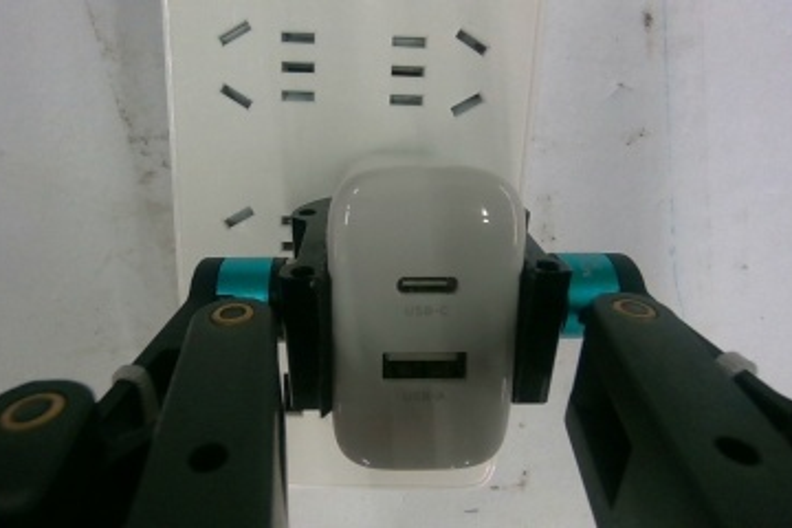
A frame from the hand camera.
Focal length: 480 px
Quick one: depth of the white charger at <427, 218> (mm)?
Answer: Roughly 80 millimeters.
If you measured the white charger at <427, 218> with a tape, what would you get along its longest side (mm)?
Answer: That's around 57 millimeters.
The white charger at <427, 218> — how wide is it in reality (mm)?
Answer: 32 millimeters wide.
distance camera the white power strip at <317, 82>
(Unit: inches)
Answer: I'd say 4.3 inches.
